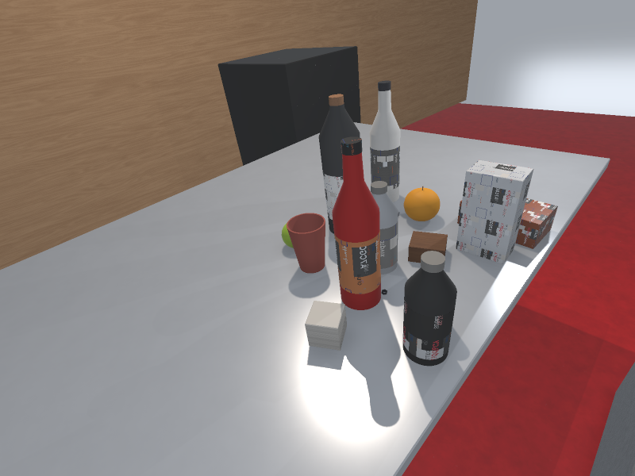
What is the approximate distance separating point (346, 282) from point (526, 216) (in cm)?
40.8

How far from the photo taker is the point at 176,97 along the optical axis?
2514 millimetres

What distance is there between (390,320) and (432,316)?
14.8 cm

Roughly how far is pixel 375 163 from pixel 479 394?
1095mm

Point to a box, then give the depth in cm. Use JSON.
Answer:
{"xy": [492, 209], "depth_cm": 63.9}

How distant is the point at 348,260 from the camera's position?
56.5 cm

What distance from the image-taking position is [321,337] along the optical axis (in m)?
0.547

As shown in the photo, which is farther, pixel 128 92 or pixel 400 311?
pixel 128 92

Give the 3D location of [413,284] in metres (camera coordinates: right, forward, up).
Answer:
(0.129, 0.463, -0.063)

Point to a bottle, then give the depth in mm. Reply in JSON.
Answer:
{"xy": [429, 311], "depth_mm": 451}

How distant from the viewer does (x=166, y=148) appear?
259.8 centimetres

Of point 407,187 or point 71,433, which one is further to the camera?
point 407,187

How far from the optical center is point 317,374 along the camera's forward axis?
0.524 meters

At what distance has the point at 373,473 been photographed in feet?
1.331

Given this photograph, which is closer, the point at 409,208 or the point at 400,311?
the point at 400,311

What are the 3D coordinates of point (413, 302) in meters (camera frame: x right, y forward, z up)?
(0.129, 0.459, -0.086)

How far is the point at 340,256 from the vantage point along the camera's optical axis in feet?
1.888

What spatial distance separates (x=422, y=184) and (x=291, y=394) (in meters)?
0.721

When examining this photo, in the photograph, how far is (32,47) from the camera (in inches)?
76.30
